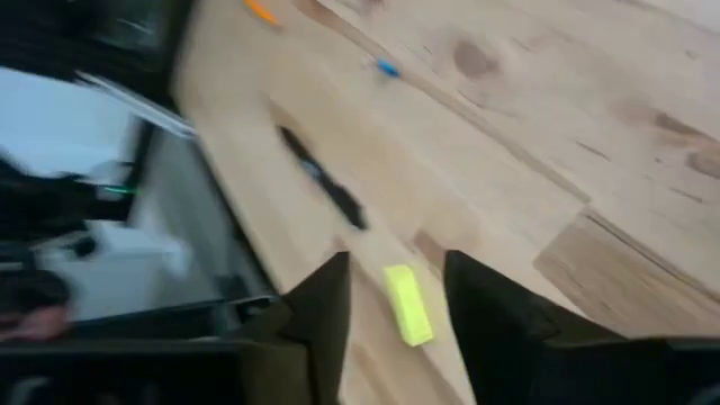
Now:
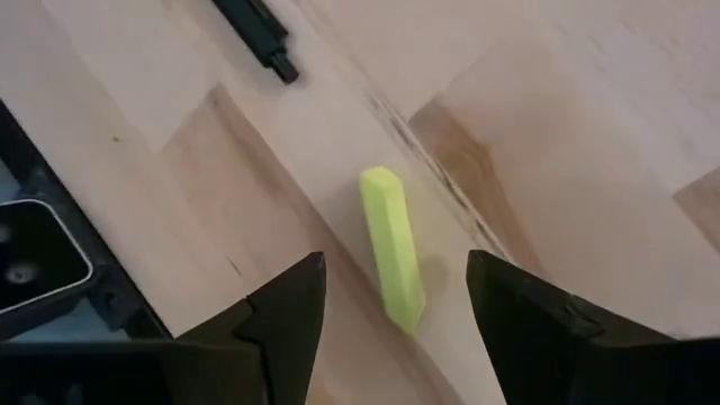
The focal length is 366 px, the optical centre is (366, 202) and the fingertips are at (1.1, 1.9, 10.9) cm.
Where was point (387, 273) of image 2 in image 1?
[400, 315]
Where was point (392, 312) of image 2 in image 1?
[404, 335]
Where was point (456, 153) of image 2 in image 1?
[434, 254]
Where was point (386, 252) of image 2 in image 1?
[399, 304]
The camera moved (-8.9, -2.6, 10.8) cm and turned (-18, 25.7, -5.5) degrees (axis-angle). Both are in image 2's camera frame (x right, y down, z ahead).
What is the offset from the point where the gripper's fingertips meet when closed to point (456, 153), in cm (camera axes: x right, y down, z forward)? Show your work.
In image 1: (434, 254)
Lens distortion: small
Corrected for the turn = (434, 254) rotated by (18, -25.7, 5.5) degrees = (266, 134)
Parallax in x = 266 - 456 = -190 px
Pixels from centre = 266 - 366 = -100 px
Depth = (focal length × move right - pixels from centre × move ahead) / parallax = (366 × (-8.9) - (-100) × 10.8) / (-190) = (-3257.4 - (-1080)) / (-190) = -2177.4 / (-190) = 11.5 cm
Right of the camera = (x - centre x) × depth / focal length = (456 - 366) × 11.5 / 366 = 2.8 cm
Down from the camera = (y - centre y) × depth / focal length = (153 - 202) × 11.5 / 366 = -1.5 cm
Offset = (right, down, depth) - fingertips = (2.8, -1.5, 11.5) - (1.1, 1.9, 10.9) = (1.7, -3.4, 0.6) cm
If I closed now, would that point be between the fingertips? no
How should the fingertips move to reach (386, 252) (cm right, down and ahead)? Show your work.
In image 1: (399, 304)
Lens distortion: small
Corrected for the turn = (399, 304) rotated by (18, -25.7, 5.5) degrees = (225, 182)
Parallax in x = 225 - 386 = -161 px
Pixels from centre = 225 - 366 = -141 px
Depth = (focal length × move right - pixels from centre × move ahead) / parallax = (366 × (-8.9) - (-141) × 10.8) / (-161) = (-3257.4 - (-1522.8)) / (-161) = -1734.6 / (-161) = 10.8 cm
Right of the camera = (x - centre x) × depth / focal length = (386 - 366) × 10.8 / 366 = 0.6 cm
Down from the camera = (y - centre y) × depth / focal length = (252 - 202) × 10.8 / 366 = 1.5 cm
Offset = (right, down, depth) - fingertips = (0.6, 1.5, 10.8) - (1.1, 1.9, 10.9) = (-0.5, -0.4, -0.1) cm
If I closed now, would that point be between the fingertips? yes
